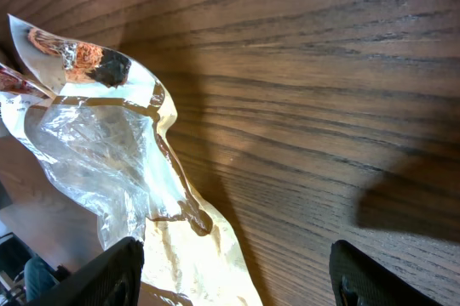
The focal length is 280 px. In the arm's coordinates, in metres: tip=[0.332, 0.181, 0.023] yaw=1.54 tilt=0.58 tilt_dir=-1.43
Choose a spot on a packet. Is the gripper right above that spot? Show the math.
Packet: at (89, 119)
Spot straight below the gripper: (282, 201)
Offset right in the image ≈ -0.078 m
Offset up in the image ≈ 0.031 m
Image right, in the arm's axes = (cos(yaw), sin(yaw)) = (cos(1.54), sin(1.54)) = (0.031, 1.000)
Image up, in the arm's axes = (-sin(yaw), cos(yaw)) = (-1.000, 0.031)
Move = offset right × image right + offset up × image up = -0.078 × (0.031, 1.000) + 0.031 × (-1.000, 0.031) = (-0.033, -0.077) m
Goal = tip + move = (0.332, 0.181) + (-0.033, -0.077) = (0.299, 0.104) m
Length of the move = √((-0.033)² + (-0.077)²) = 0.084 m
Lined up (within 0.02 m)? 0.084 ≥ 0.02, so no
